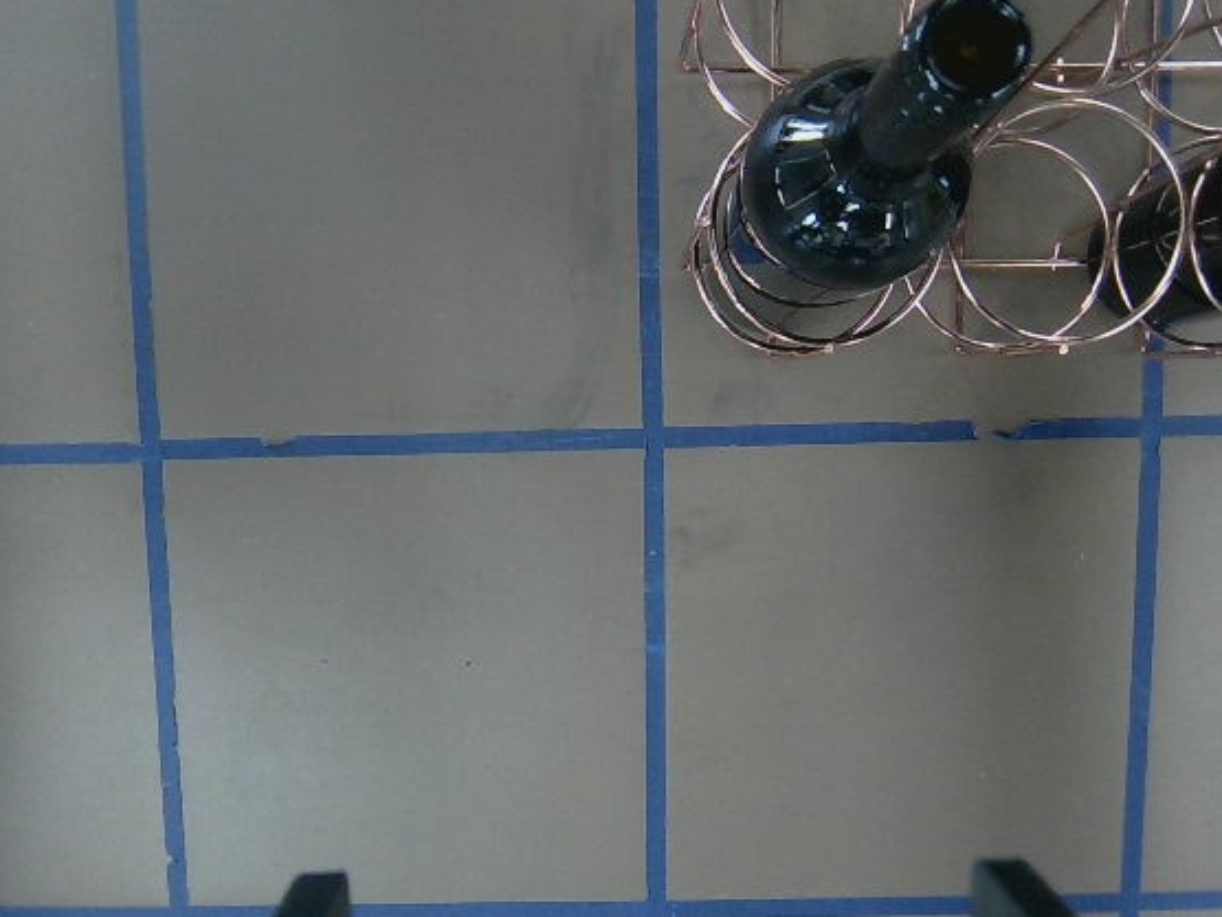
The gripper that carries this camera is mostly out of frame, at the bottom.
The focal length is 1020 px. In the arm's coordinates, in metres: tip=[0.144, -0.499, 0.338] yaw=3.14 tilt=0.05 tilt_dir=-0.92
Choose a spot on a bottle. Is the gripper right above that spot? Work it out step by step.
Bottle: pixel (849, 194)
Going straight down, the gripper lands at: (627, 597)
Offset right in the picture ≈ 0.065 m
Offset up in the picture ≈ 0.144 m
Picture right, in the arm's axes = (cos(yaw), sin(yaw)) = (cos(3.14), sin(3.14)) = (-1.000, 0.002)
Picture up, in the arm's axes = (-sin(yaw), cos(yaw)) = (-0.002, -1.000)
Move = offset right × picture right + offset up × picture up = 0.065 × (-1.000, 0.002) + 0.144 × (-0.002, -1.000) = (-0.065, -0.144) m
Goal = tip + move = (0.144, -0.499) + (-0.065, -0.144) = (0.079, -0.643) m
Length of the move = √((-0.065)² + (-0.144)²) = 0.158 m
Lined up (within 0.02 m)? 0.158 ≥ 0.02, so no
